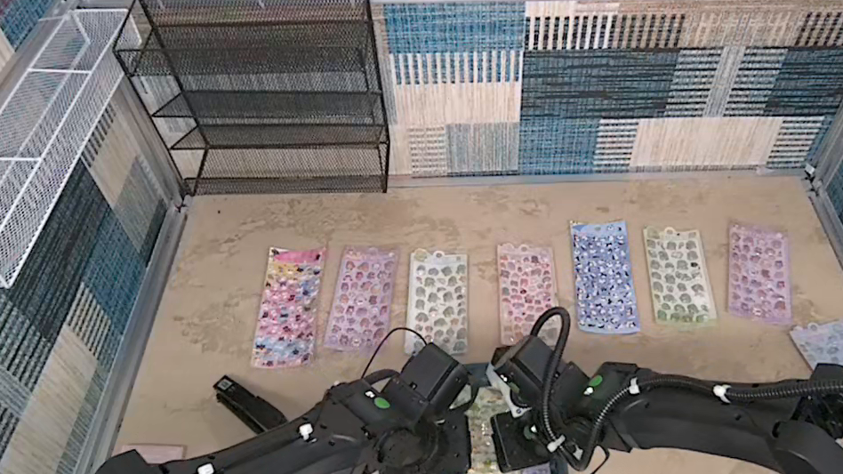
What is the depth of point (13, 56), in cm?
83.9
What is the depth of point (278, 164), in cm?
123.5
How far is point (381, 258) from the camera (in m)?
1.114
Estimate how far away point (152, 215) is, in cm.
120.9
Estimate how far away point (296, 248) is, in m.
1.137
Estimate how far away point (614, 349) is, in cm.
101.5
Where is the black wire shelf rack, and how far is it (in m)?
(249, 92), 1.118 m
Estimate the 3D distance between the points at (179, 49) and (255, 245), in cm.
32.9
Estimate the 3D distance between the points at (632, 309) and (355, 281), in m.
0.442
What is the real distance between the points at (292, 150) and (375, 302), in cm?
34.5
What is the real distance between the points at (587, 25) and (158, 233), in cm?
82.7
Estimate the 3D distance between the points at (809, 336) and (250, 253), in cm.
90.1
